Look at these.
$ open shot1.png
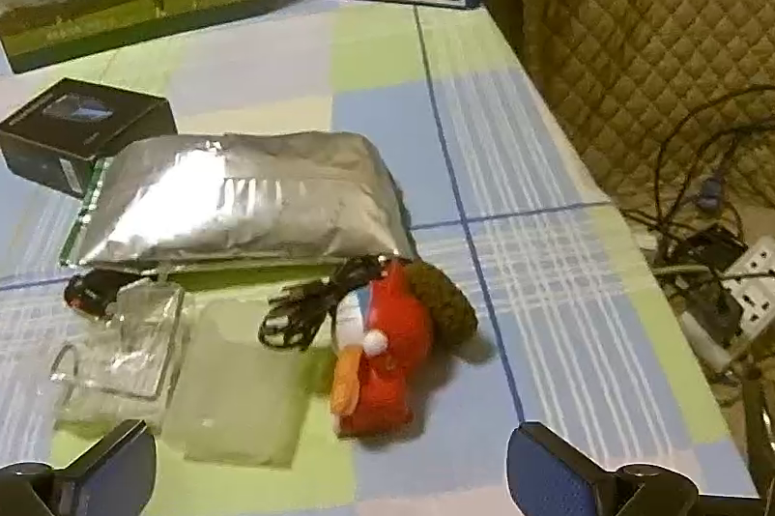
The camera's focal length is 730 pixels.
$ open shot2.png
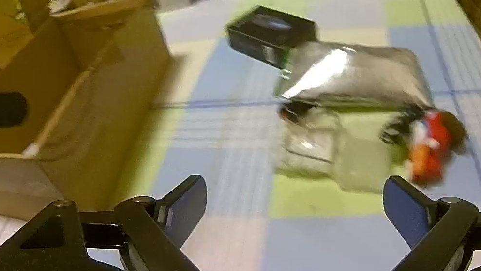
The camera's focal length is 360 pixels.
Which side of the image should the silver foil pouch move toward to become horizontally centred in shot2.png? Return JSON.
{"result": "left"}
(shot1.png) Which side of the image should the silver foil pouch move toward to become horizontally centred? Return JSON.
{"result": "right"}
